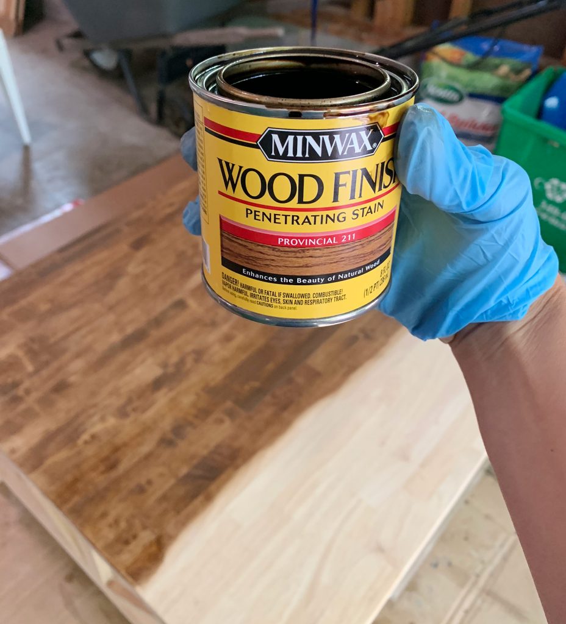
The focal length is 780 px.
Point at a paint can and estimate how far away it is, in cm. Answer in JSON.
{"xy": [299, 180], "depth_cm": 23.1}
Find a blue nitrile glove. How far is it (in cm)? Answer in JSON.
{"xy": [456, 232], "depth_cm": 30.5}
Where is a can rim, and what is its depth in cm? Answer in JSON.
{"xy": [331, 109], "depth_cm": 22.0}
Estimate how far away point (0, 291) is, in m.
0.404
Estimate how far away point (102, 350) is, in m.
0.374
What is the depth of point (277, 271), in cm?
24.6
